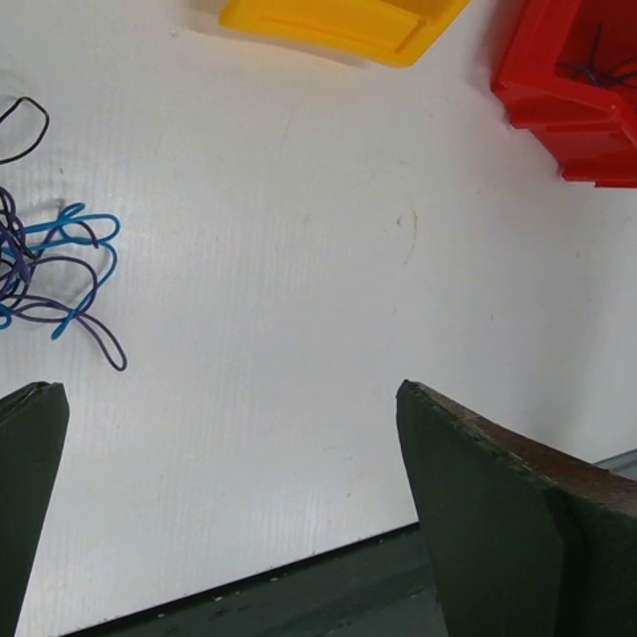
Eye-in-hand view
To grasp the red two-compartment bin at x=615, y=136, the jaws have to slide right.
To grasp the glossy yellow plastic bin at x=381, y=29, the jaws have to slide right.
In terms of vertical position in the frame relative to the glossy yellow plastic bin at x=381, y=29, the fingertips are further down.
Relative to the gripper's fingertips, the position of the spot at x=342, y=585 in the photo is lower.
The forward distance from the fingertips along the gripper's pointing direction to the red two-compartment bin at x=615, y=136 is 250 millimetres.
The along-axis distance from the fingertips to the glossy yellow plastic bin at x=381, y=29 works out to 206 millimetres.
